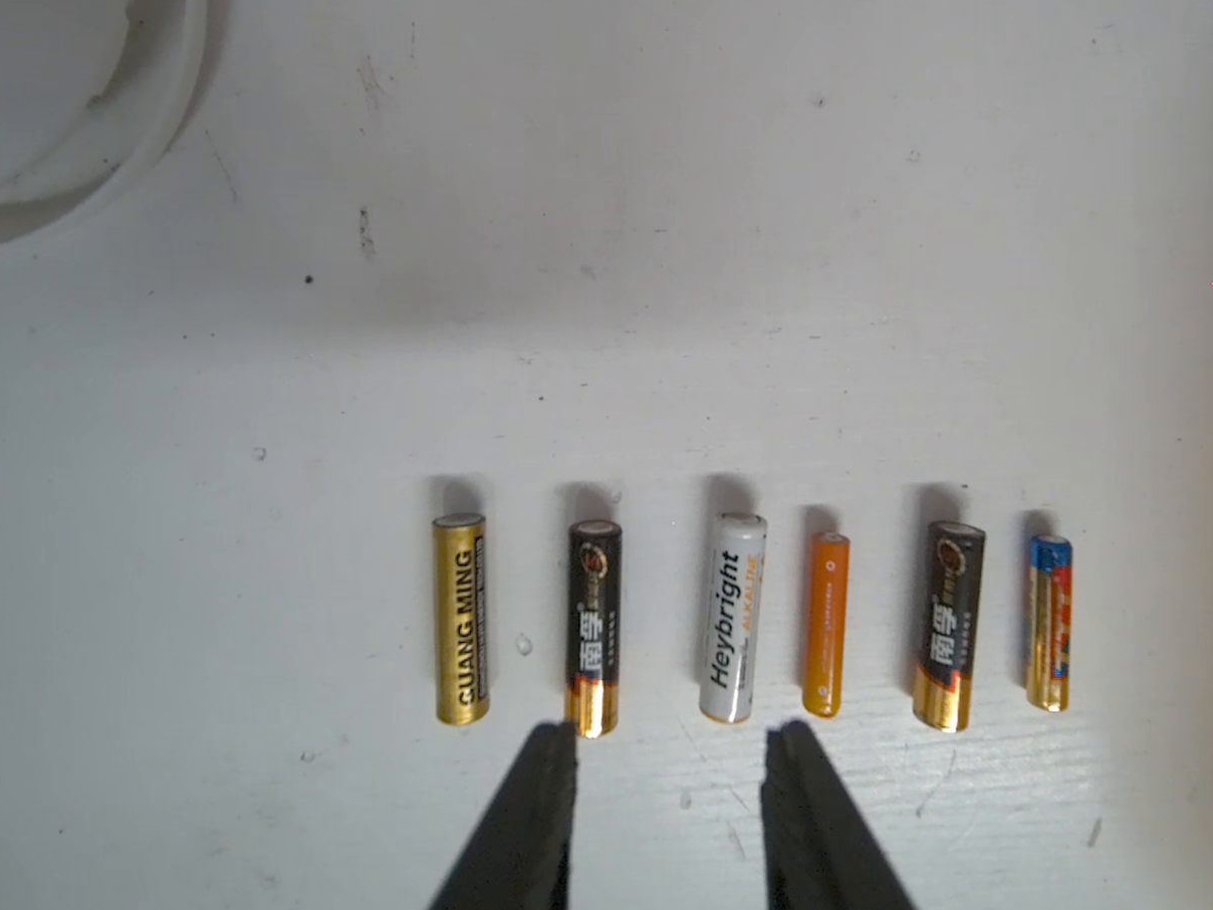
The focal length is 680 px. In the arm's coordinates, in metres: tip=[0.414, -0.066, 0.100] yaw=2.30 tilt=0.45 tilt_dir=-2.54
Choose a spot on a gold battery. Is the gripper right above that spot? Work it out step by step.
Gold battery: at (454, 531)
Going straight down, the gripper lands at: (657, 558)
Gap right in the picture ≈ -0.051 m
Gap up in the picture ≈ 0.011 m
Picture right, in the arm's axes = (cos(yaw), sin(yaw)) = (cos(2.30), sin(2.30)) = (-0.666, 0.746)
Picture up, in the arm's axes = (-sin(yaw), cos(yaw)) = (-0.746, -0.666)
Move = gap right × picture right + gap up × picture up = -0.051 × (-0.666, 0.746) + 0.011 × (-0.746, -0.666) = (0.026, -0.045) m
New position = tip + move = (0.414, -0.066) + (0.026, -0.045) = (0.440, -0.111) m
Length of the move = √(0.026² + (-0.045)²) = 0.052 m
Lined up (within 0.02 m)? 0.052 ≥ 0.02, so no
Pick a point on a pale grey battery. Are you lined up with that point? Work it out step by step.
Pale grey battery: at (734, 569)
Going straight down, the gripper lands at: (657, 558)
Gap right in the picture ≈ 0.019 m
Gap up in the picture ≈ 0.002 m
Picture right, in the arm's axes = (cos(yaw), sin(yaw)) = (cos(2.30), sin(2.30)) = (-0.666, 0.746)
Picture up, in the arm's axes = (-sin(yaw), cos(yaw)) = (-0.746, -0.666)
Move = gap right × picture right + gap up × picture up = 0.019 × (-0.666, 0.746) + 0.002 × (-0.746, -0.666) = (-0.014, 0.013) m
New position = tip + move = (0.414, -0.066) + (-0.014, 0.013) = (0.400, -0.053) m
Length of the move = √((-0.014)² + 0.013²) = 0.019 m
Lined up (within 0.02 m)? 0.019 < 0.02, so yes
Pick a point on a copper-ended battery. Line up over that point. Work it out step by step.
Copper-ended battery: at (956, 543)
Going straight down, the gripper lands at: (657, 558)
Gap right in the picture ≈ 0.077 m
Gap up in the picture ≈ 0.006 m
Picture right, in the arm's axes = (cos(yaw), sin(yaw)) = (cos(2.30), sin(2.30)) = (-0.666, 0.746)
Picture up, in the arm's axes = (-sin(yaw), cos(yaw)) = (-0.746, -0.666)
Move = gap right × picture right + gap up × picture up = 0.077 × (-0.666, 0.746) + 0.006 × (-0.746, -0.666) = (-0.056, 0.053) m
New position = tip + move = (0.414, -0.066) + (-0.056, 0.053) = (0.358, -0.013) m
Length of the move = √((-0.056)² + 0.053²) = 0.077 m
Lined up to begin with (within 0.02 m)? 0.077 ≥ 0.02, so no
